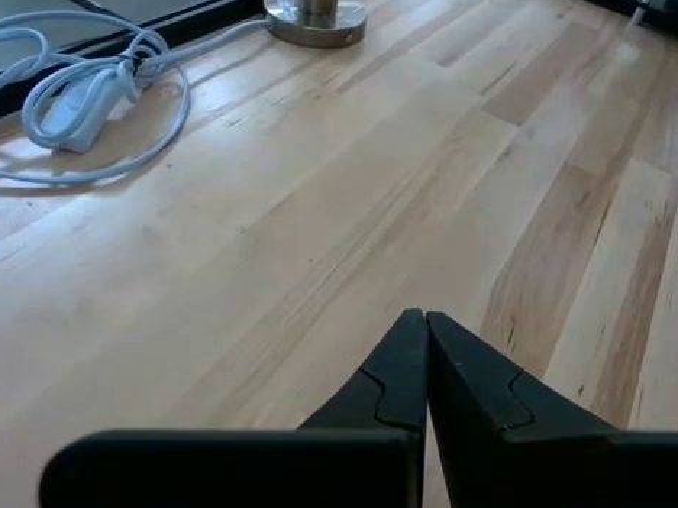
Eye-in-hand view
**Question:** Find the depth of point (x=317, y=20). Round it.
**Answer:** about 43 cm

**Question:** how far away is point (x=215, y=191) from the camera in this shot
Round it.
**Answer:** about 30 cm

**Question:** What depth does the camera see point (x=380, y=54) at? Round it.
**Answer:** about 42 cm

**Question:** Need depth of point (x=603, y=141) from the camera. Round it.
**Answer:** about 36 cm

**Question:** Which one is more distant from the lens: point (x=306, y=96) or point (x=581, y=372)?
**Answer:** point (x=306, y=96)

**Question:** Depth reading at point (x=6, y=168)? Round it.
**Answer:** about 30 cm

